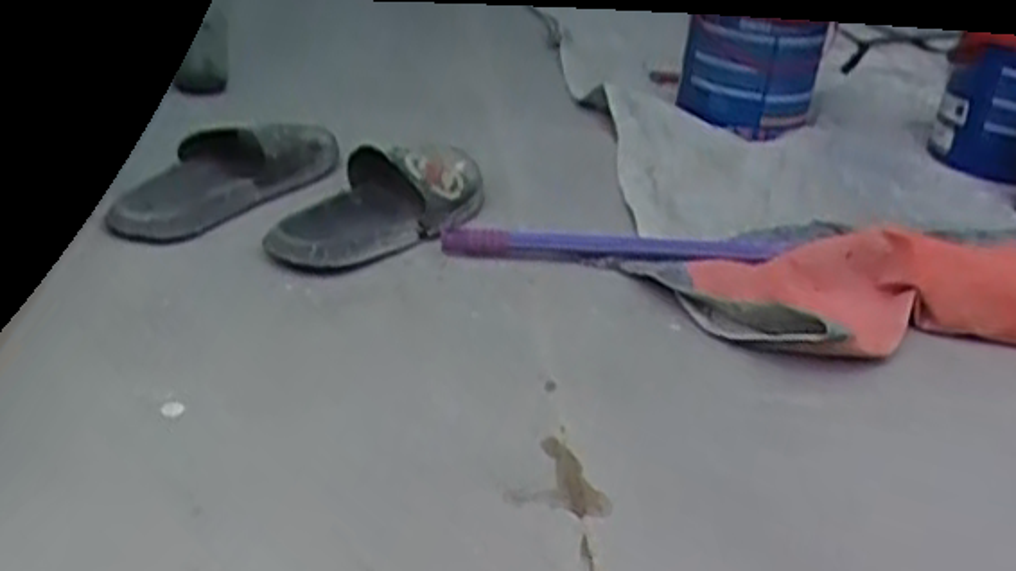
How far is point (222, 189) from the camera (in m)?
0.989
